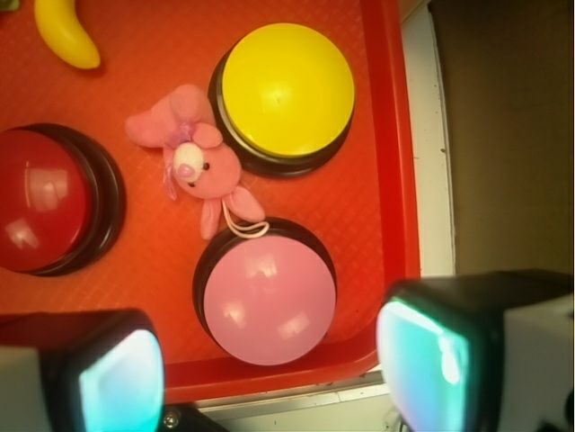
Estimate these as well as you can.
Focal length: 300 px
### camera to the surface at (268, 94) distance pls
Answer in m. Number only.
0.153

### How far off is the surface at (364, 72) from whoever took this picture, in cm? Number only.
19.9

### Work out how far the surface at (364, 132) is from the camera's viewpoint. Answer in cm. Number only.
20.0

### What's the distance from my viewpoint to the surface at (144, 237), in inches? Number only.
7.1

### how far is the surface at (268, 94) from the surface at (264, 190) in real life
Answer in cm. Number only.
6.0

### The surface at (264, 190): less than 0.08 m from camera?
No

